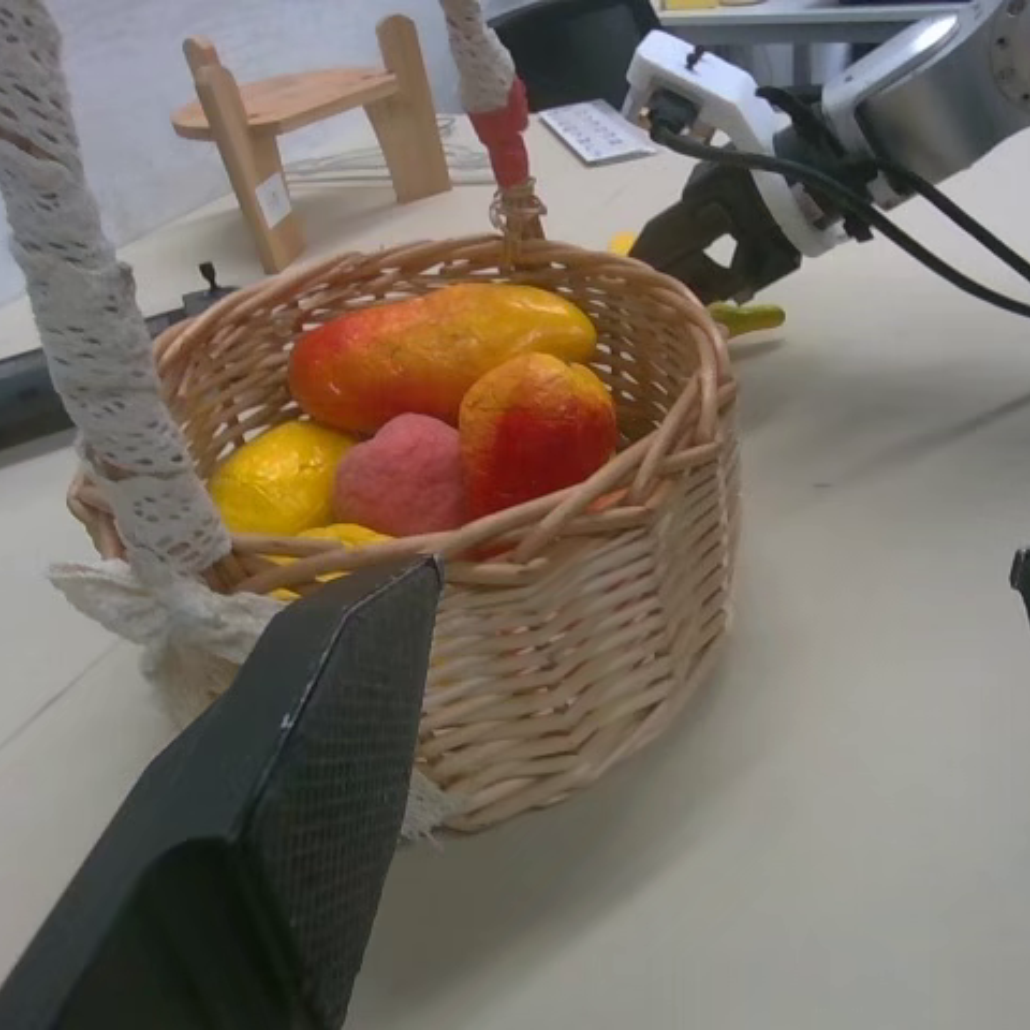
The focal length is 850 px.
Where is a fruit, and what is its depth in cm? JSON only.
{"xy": [372, 365], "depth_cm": 30.0}
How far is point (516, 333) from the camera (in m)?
0.302
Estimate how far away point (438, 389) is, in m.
0.300
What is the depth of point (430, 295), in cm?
31.5
